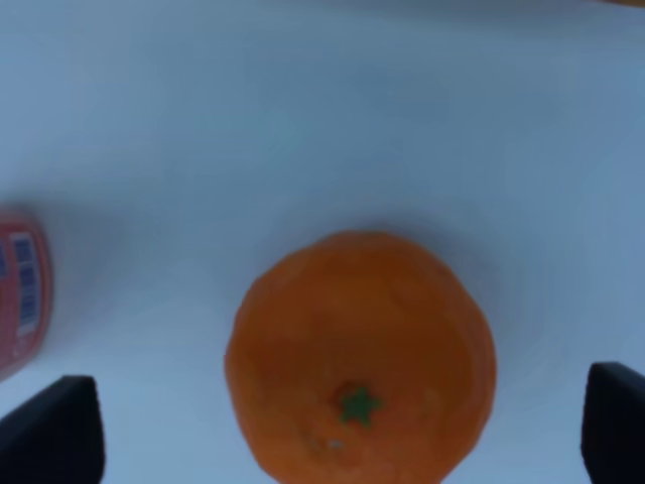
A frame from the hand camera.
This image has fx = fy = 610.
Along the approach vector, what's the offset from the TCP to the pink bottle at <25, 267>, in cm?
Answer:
6.7 cm
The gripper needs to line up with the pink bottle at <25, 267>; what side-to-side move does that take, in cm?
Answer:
Left 9.2 cm
